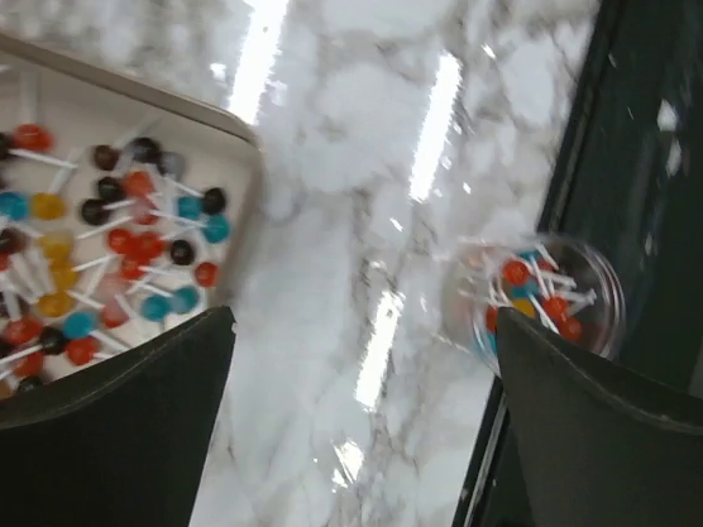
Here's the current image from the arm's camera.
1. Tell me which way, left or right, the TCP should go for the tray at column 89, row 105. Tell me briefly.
Left, as far as I can tell.
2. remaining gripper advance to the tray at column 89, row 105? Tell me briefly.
About 5.8in.
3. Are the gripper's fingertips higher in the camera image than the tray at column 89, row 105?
No.
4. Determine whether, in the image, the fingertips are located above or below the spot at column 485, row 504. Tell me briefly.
The fingertips appear above the spot at column 485, row 504 in the image.
